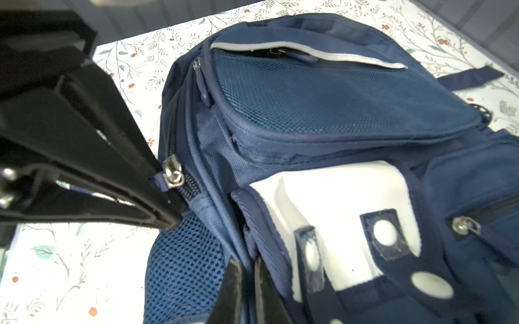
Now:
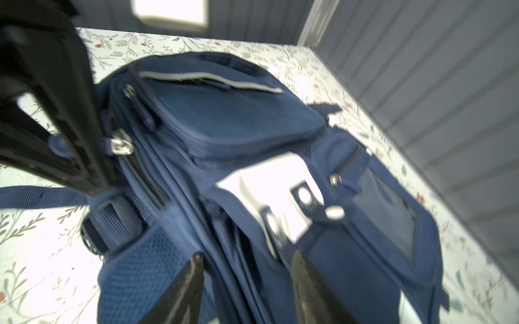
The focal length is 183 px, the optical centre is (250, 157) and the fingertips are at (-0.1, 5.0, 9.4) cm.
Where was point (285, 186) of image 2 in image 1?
[355, 210]
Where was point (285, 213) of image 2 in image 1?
[338, 246]
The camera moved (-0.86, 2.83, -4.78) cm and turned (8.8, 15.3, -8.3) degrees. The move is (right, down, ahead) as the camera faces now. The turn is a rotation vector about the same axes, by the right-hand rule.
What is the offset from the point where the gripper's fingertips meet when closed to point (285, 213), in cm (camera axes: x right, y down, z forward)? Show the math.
Match in image 1: (338, 246)
Lens distortion: small
Without the rotation = (338, 246) rotated by (-8.8, -15.3, 8.3) degrees = (273, 284)
Disparity in y = 284 - 213 = 71 px
Pixels from centre = 284 - 157 = 127 px
Depth = (focal length * move down - pixels from centre * move ahead) / disparity = (183 * 2.83 - 127 * (-4.78)) / 71 = (517.89 - (-607.06)) / 71 = 1124.95 / 71 = 15.8 cm
Right of the camera: about 3.0 cm
Down from the camera: about 4.6 cm
From the fingertips = (right, down, depth) - fingertips = (3.0, 4.6, 15.8) - (-0.1, 5.0, 9.4) = (3.1, -0.4, 6.4) cm
If I closed now, would that point be between the fingertips? no
